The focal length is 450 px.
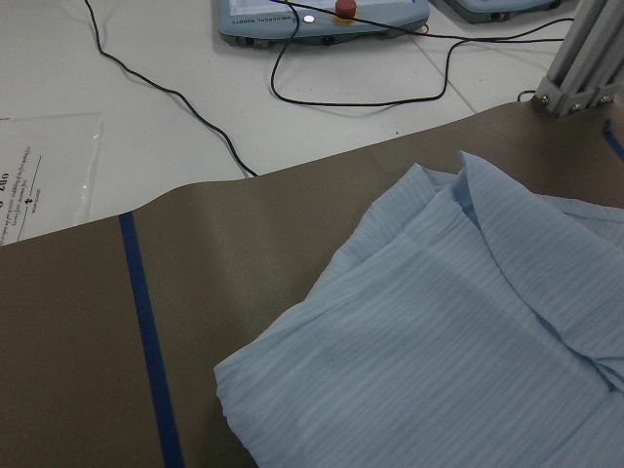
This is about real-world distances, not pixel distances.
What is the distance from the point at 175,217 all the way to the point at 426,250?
0.605 feet

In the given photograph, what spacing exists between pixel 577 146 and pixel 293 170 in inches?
9.53

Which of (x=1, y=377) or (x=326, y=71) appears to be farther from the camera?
(x=326, y=71)

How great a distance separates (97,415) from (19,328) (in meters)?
0.083

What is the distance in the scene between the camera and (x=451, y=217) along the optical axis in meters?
0.334

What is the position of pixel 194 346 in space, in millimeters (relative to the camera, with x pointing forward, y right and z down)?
(282, -73, 68)

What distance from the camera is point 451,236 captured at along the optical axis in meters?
0.331

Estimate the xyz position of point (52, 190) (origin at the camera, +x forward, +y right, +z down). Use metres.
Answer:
(0.479, -0.276, -0.049)

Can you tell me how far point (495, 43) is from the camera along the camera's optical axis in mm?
647

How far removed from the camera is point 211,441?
0.252 meters

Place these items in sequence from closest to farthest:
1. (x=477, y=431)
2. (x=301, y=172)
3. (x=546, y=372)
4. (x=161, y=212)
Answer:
1. (x=477, y=431)
2. (x=546, y=372)
3. (x=161, y=212)
4. (x=301, y=172)

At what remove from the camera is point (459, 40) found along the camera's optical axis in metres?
0.650

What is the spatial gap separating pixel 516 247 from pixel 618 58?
0.188 m

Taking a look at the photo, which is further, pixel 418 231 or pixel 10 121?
pixel 10 121

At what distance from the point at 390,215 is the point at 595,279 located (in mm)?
144

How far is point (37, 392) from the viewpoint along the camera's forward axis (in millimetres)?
265

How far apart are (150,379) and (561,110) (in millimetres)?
388

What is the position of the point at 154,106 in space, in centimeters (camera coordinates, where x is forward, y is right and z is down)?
(56.3, -19.6, -16.1)

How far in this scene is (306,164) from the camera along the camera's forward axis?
369 mm

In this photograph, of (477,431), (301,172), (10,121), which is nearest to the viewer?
(477,431)

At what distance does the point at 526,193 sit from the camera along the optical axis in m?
0.327

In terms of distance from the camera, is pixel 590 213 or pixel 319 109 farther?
pixel 319 109

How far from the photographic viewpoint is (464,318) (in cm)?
29.6
